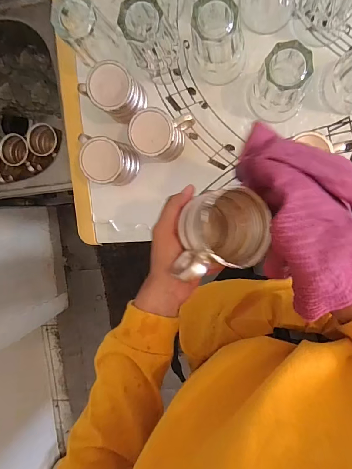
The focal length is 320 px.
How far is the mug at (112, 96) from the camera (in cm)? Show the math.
Edges: (91, 68), (140, 110)
Actual span ≈ 10.6 cm
Span in the image = √((140 − 91)² + (110 − 68)²) = 65 px
Distance = focal length × actual span / span in the image = 320 × 10.6 / 65 = 52.2 cm
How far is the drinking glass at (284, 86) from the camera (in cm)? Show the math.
Edges: (301, 43), (260, 119)
Actual span ≈ 13.0 cm
Span in the image = √((301 − 260)² + (119 − 43)²) = 86 px
Distance = focal length × actual span / span in the image = 320 × 13.0 / 86 = 48.4 cm
